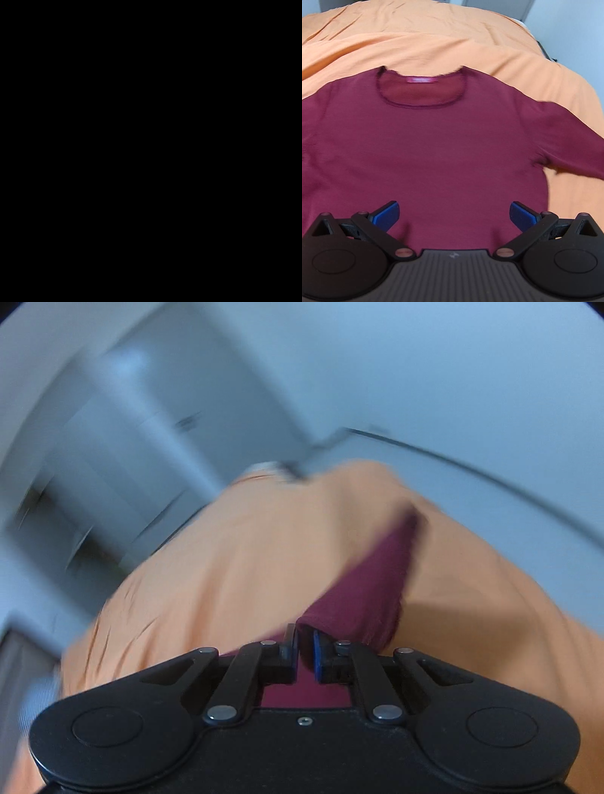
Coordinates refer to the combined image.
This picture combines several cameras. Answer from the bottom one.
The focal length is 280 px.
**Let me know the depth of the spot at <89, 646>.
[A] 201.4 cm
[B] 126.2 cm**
[B]

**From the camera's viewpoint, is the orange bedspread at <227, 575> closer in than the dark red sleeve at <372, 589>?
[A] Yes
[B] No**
[B]

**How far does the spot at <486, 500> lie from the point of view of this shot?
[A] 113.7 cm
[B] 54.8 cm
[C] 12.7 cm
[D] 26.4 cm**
[A]

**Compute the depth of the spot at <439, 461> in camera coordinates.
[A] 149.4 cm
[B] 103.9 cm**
[A]

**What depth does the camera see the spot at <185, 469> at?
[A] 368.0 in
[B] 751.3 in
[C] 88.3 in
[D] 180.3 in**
[C]

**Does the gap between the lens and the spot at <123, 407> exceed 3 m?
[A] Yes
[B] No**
[B]

